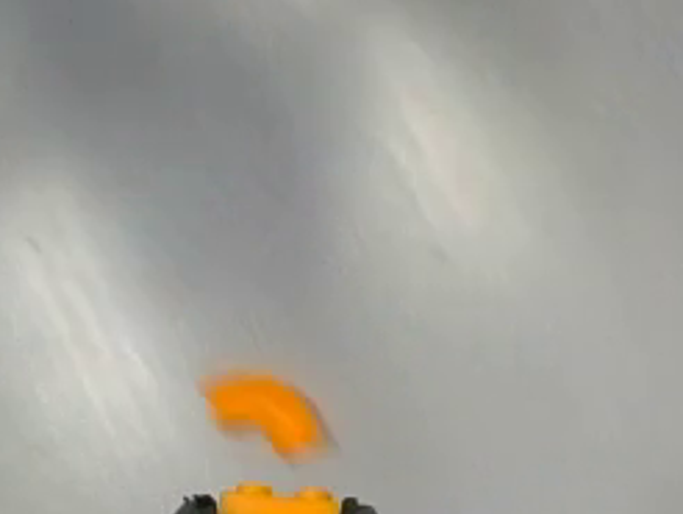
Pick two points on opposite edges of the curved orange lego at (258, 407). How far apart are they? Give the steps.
Physical span ≈ 4.7 cm
Opposite edges: (203, 381), (328, 440)
Apparent span = sqrt((328 - 203)^2 + (440 - 381)^2) = 138 px
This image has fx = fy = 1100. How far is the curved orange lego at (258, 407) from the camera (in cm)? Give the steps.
Depth = focal length * physical span / apparent span = 1100 * 4.7 / 138 = 37.5 cm
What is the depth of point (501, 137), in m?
0.358
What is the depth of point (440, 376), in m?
0.359
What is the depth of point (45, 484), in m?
0.377
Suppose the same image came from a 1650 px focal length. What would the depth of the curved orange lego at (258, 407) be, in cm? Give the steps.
Depth = focal length * physical span / apparent span = 1650 * 4.7 / 138 = 56.2 cm
